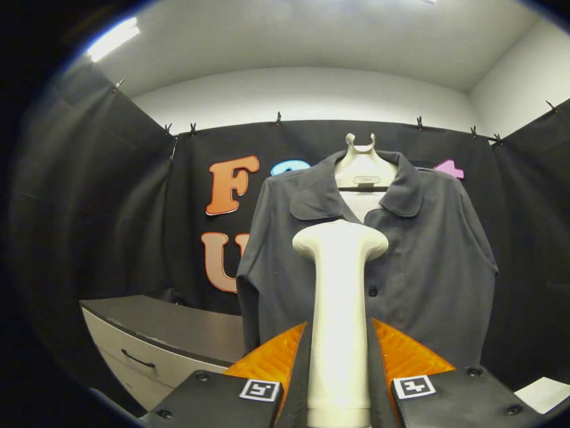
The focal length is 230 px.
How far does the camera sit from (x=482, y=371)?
0.040 m

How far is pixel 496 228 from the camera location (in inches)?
32.34

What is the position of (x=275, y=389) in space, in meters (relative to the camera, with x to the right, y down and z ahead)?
(-0.009, 0.072, 0.060)

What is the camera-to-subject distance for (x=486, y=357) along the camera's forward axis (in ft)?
1.969

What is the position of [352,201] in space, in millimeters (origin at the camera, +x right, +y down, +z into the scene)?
(117, -26, 386)

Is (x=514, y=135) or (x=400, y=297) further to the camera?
(x=514, y=135)

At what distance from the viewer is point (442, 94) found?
1.812 m

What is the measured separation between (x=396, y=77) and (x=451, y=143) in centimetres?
159.7

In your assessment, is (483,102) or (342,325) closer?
(342,325)

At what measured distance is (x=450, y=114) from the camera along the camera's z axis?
1.706 m

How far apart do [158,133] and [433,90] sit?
271.8cm

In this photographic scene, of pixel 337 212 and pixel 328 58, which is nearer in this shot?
pixel 337 212

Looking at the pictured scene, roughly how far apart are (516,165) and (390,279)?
1.385 metres

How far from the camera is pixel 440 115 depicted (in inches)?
67.30

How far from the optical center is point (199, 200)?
3.759 ft

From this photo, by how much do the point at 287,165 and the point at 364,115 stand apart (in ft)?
3.725

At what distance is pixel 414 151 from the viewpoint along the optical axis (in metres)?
1.057
